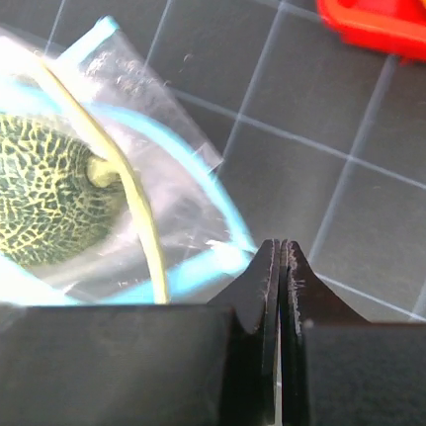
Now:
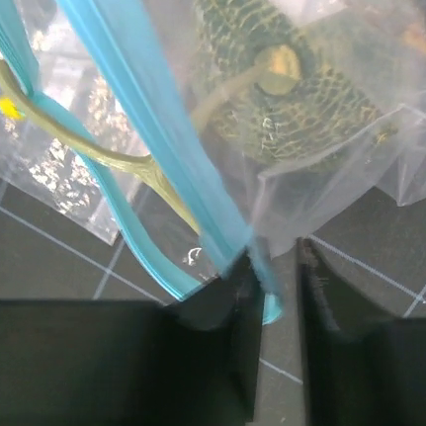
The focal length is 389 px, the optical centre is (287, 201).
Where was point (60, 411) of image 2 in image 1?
on the gripper
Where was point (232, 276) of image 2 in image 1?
on the gripper
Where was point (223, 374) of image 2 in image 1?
on the gripper
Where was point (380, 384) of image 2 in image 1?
on the gripper
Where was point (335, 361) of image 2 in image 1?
on the gripper
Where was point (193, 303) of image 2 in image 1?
on the gripper
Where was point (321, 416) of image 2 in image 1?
on the gripper
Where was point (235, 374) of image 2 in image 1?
on the gripper
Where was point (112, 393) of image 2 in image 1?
on the gripper
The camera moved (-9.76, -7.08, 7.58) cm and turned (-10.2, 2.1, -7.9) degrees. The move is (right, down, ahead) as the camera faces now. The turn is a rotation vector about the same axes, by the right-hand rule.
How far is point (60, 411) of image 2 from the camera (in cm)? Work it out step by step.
Match in image 1: it moves with the camera, so can't triangulate
Depth ≈ 2.9 cm
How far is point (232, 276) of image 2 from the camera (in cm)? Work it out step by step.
Match in image 1: it moves with the camera, so can't triangulate
Depth ≈ 10.0 cm
